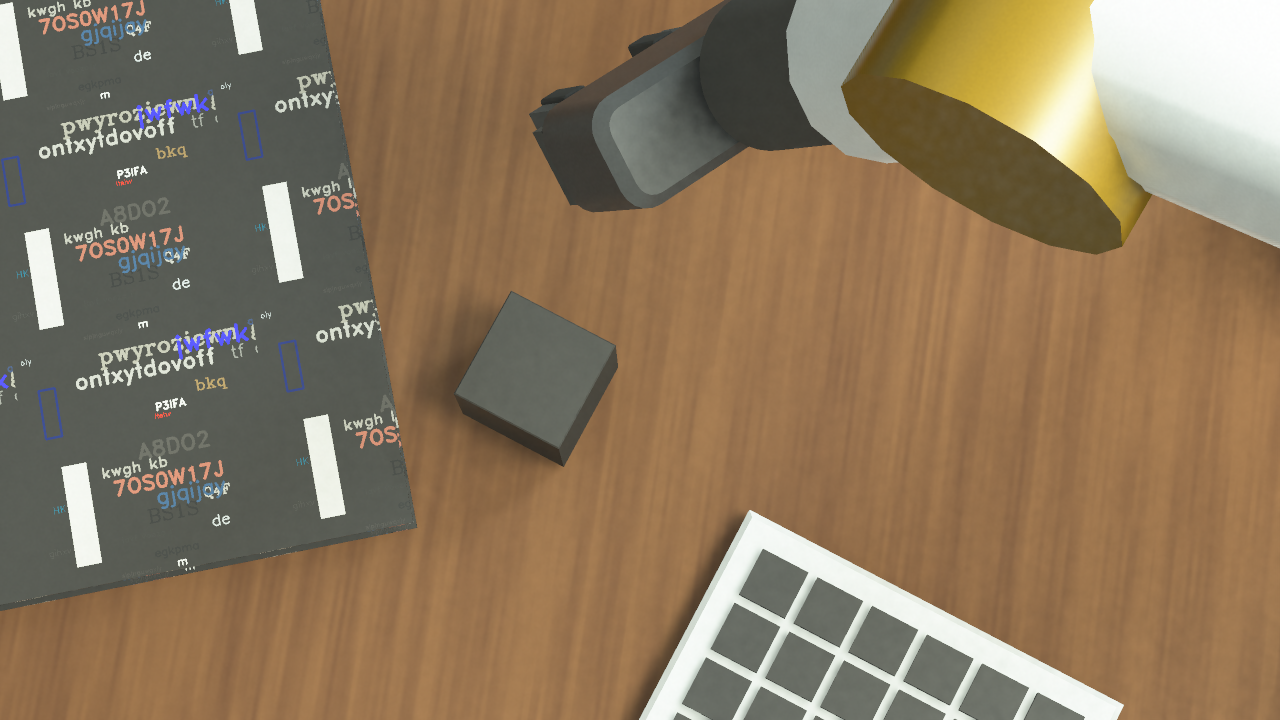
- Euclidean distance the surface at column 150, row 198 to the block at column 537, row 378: 143 mm
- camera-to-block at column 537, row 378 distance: 798 mm
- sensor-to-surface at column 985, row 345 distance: 836 mm
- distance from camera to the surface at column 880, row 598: 807 mm
